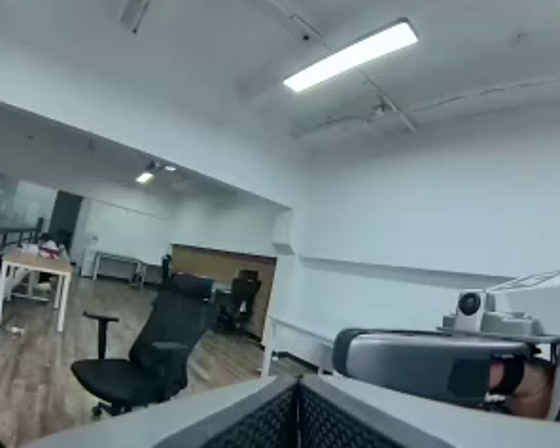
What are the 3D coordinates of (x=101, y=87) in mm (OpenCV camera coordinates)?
(-1794, -1390, 2514)

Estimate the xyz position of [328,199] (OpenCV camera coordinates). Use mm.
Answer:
(663, -344, 3906)

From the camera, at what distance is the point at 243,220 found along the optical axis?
538.8cm

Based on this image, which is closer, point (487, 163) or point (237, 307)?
point (487, 163)

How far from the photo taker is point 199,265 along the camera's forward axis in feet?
19.490

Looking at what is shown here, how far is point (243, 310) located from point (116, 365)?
3.114 m

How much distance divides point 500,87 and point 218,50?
112.92 inches

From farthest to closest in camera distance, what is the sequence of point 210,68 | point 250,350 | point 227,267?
1. point 227,267
2. point 250,350
3. point 210,68

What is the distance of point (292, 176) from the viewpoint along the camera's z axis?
4113 millimetres

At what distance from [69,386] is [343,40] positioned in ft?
12.305

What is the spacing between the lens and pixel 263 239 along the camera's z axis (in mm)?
4821

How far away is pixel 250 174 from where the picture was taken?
363.7 cm

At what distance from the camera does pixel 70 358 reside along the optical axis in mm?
2248

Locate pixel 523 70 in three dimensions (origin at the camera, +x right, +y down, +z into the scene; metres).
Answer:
(2.153, -1.424, 1.937)

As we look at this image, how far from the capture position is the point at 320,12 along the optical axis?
2.162 meters

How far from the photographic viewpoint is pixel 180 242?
6.002 m

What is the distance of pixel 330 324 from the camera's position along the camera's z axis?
346.1 centimetres

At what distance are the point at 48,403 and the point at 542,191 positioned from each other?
4196 mm

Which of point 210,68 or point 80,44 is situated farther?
point 210,68

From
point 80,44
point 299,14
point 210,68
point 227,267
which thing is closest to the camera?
point 299,14

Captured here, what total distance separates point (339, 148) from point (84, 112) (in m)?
3.131

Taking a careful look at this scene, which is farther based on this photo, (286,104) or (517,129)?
(286,104)

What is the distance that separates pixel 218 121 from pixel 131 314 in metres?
3.474
